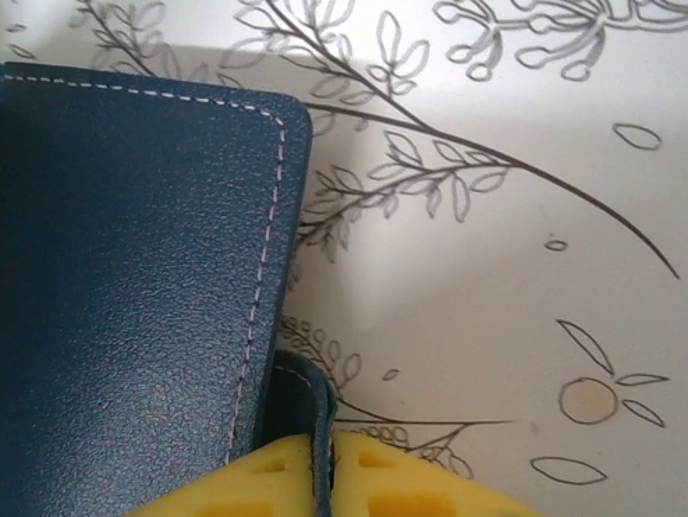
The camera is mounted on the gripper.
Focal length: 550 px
Estimate the camera's range to the point at x=138, y=42. (in millimeters)
Answer:
94 millimeters.
What distance is the point at x=162, y=158 from the camera at? (in millimeters)
Answer:
87 millimeters.
What's the distance from my viewpoint to the point at x=322, y=56? (in millimeters)
Answer:
89 millimeters.
What is the depth value of the point at x=318, y=4? (in millimeters)
Answer:
88 millimeters.
